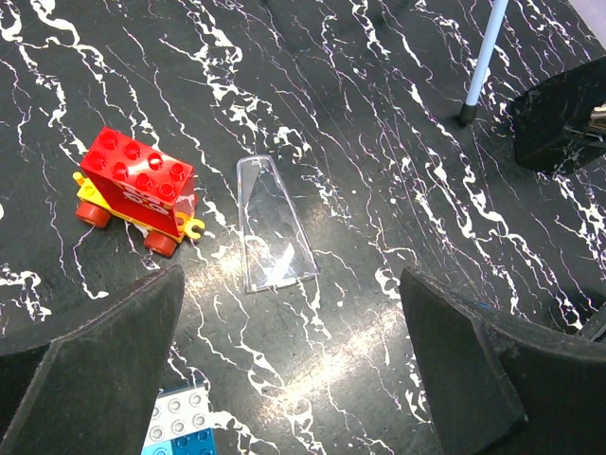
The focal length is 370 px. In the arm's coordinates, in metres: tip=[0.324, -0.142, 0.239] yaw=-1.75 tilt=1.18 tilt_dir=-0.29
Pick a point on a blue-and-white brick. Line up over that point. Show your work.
Blue-and-white brick: pixel (180, 427)
Where the gripper would land: (234, 314)
Error right in the picture: about -0.041 m
Error up in the picture: about -0.089 m
Picture right, in the arm's axes = (cos(yaw), sin(yaw)) = (cos(-1.75), sin(-1.75)) = (-0.178, -0.984)
Picture up, in the arm's axes = (-sin(yaw), cos(yaw)) = (0.984, -0.178)
Move = error right * picture right + error up * picture up = -0.041 * (-0.178, -0.984) + (-0.089) * (0.984, -0.178) = (-0.080, 0.056) m
New position = tip + move = (0.324, -0.142) + (-0.080, 0.056) = (0.244, -0.086) m
Length of the move = sqrt((-0.080)^2 + 0.056^2) = 0.098 m
Already lined up (within 0.02 m)? 0.098 >= 0.02, so no
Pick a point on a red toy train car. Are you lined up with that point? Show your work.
Red toy train car: pixel (137, 185)
Where the gripper would land: (234, 314)
Error right in the picture: about -0.079 m
Error up in the picture: about 0.070 m
Picture right, in the arm's axes = (cos(yaw), sin(yaw)) = (cos(-1.75), sin(-1.75)) = (-0.178, -0.984)
Picture up, in the arm's axes = (-sin(yaw), cos(yaw)) = (0.984, -0.178)
Move = error right * picture right + error up * picture up = -0.079 * (-0.178, -0.984) + 0.070 * (0.984, -0.178) = (0.083, 0.065) m
New position = tip + move = (0.324, -0.142) + (0.083, 0.065) = (0.407, -0.077) m
Length of the move = sqrt(0.083^2 + 0.065^2) = 0.105 m
Lined up (within 0.02 m)? 0.105 >= 0.02, so no
